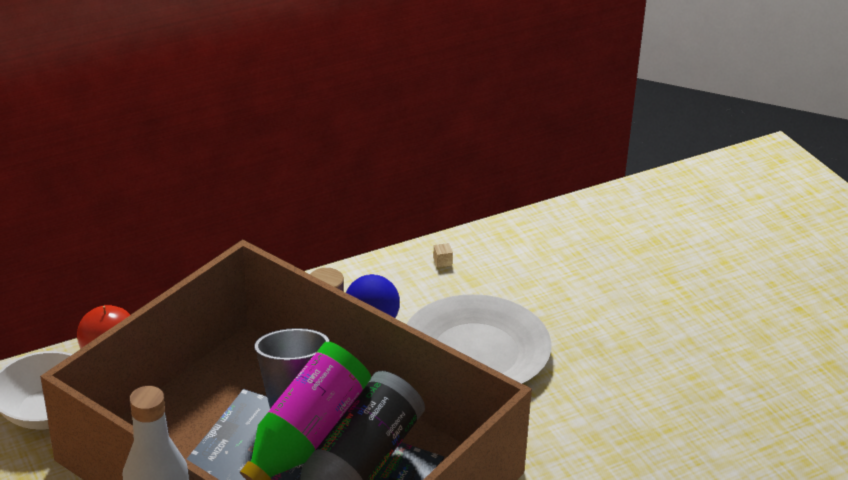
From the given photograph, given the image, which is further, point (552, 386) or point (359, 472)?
point (552, 386)

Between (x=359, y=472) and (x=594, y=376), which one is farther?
(x=594, y=376)

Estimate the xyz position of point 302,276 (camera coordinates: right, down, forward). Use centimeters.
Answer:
(-13.5, 4.0, 170.6)

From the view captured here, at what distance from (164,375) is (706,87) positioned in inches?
98.91

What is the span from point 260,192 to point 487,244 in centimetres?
45.8

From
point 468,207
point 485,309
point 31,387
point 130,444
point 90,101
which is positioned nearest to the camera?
point 130,444

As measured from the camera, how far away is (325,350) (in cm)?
154.8

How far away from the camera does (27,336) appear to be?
2220mm

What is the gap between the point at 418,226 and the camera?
8.098 feet

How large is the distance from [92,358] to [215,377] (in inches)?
6.96

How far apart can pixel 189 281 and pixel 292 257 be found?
26.99 inches

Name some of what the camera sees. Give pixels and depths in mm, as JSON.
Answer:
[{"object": "plate", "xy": [488, 332], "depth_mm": 1816}, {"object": "block", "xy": [443, 255], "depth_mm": 1912}]

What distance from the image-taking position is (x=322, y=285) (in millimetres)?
1694

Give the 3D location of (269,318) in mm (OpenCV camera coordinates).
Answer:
(-179, 91, 1784)

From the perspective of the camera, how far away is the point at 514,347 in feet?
5.89

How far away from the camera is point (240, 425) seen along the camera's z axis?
1644mm

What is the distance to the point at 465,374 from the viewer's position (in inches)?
63.35

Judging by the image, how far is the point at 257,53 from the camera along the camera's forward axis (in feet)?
7.02
